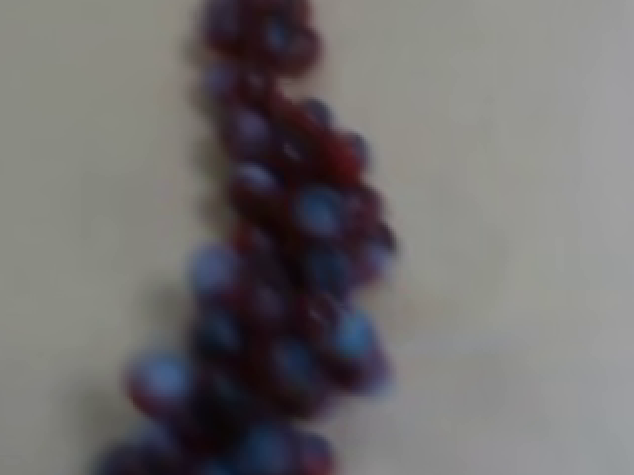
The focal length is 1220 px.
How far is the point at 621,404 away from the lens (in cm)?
39.3

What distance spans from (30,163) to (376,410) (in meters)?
0.16

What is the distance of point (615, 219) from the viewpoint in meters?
0.43

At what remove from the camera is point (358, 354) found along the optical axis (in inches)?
14.52

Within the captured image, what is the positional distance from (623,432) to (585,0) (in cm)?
17.7

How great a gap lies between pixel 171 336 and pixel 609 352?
147 millimetres

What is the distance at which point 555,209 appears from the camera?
0.43 meters

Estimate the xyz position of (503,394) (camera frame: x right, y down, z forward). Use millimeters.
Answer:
(62, 52, 398)

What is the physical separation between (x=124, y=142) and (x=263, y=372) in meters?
0.13

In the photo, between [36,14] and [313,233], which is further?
[36,14]

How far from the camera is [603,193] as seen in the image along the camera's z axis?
0.43 meters

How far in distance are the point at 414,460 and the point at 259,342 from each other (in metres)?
0.07

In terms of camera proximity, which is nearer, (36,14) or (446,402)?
(446,402)

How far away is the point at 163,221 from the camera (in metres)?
0.44

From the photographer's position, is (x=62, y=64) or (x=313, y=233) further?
(x=62, y=64)

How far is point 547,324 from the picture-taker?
0.41 metres

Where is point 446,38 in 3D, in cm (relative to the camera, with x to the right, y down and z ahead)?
(5.0, -7.7, 47.0)

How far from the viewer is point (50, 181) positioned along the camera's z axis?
449mm

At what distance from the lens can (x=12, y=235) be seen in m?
0.44

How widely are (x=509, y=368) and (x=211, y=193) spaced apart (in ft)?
0.41

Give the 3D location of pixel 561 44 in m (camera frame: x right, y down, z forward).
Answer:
(0.094, -0.074, 0.465)
